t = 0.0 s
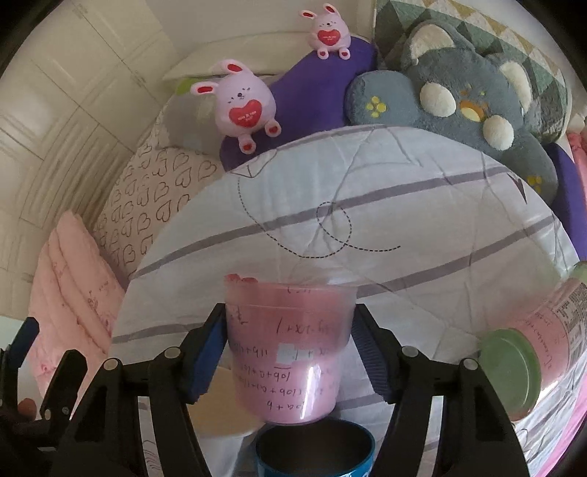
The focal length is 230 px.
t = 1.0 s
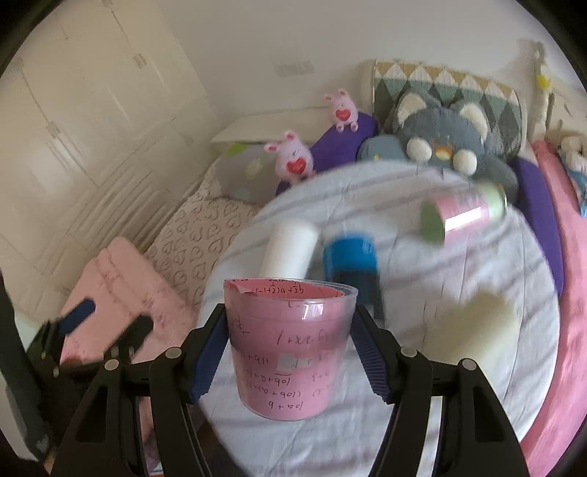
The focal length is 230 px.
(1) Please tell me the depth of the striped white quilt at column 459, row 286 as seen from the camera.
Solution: 224 mm
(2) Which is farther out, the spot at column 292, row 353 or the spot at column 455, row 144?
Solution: the spot at column 455, row 144
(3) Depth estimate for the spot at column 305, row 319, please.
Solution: 82 mm
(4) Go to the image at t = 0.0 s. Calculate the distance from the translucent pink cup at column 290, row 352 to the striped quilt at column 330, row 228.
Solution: 90 mm
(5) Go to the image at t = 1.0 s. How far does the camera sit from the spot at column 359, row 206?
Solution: 341 mm
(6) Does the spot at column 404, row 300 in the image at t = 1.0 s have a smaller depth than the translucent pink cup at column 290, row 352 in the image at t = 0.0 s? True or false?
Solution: false
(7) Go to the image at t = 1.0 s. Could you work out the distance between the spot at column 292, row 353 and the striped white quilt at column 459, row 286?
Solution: 255 mm
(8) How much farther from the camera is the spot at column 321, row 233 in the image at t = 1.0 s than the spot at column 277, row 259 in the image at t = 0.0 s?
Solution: 183 mm
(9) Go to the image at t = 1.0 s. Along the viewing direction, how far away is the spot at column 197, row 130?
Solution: 1583 mm
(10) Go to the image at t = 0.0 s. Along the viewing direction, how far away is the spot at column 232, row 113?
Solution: 314 mm
